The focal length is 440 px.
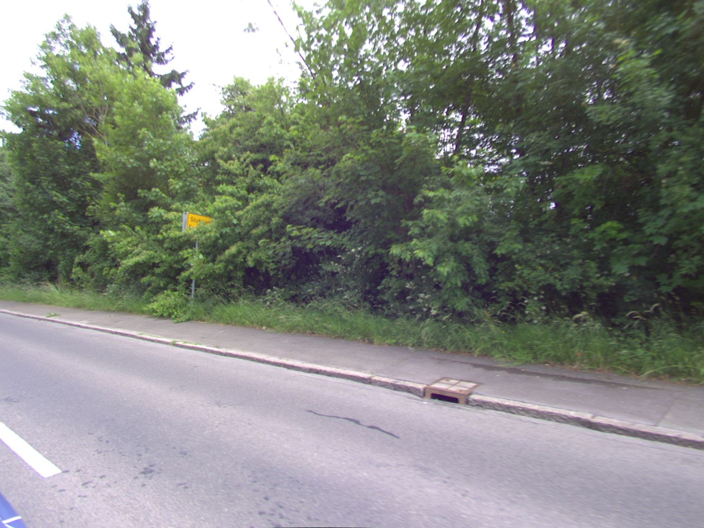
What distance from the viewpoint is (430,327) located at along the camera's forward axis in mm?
7732

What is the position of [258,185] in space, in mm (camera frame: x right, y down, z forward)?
(-2721, -2220, 12641)

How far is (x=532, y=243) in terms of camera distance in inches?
278

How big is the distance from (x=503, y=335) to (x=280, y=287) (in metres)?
6.58

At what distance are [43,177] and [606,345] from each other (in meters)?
22.2

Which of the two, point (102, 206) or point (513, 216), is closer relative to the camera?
point (513, 216)

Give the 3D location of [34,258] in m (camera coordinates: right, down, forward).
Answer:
(-17.64, -0.30, 23.31)

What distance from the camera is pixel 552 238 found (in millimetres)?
7494

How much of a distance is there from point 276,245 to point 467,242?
5419mm

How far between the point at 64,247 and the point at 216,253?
11.5 m

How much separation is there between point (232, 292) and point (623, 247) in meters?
9.31

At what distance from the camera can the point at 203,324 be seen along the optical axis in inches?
439

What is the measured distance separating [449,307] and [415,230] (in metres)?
1.60

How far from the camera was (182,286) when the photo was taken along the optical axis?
13.0m

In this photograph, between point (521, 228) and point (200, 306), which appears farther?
point (200, 306)

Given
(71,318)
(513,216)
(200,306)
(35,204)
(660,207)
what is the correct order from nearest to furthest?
(660,207)
(513,216)
(200,306)
(71,318)
(35,204)

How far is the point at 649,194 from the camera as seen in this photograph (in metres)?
6.89

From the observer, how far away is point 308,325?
30.4 ft

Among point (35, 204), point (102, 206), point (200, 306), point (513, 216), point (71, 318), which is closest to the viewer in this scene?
point (513, 216)

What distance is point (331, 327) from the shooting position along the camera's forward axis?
856cm

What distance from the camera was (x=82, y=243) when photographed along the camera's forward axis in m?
18.4

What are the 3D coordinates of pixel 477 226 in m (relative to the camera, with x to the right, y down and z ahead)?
(2.01, -0.59, 7.21)

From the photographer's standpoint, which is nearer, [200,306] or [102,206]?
[200,306]
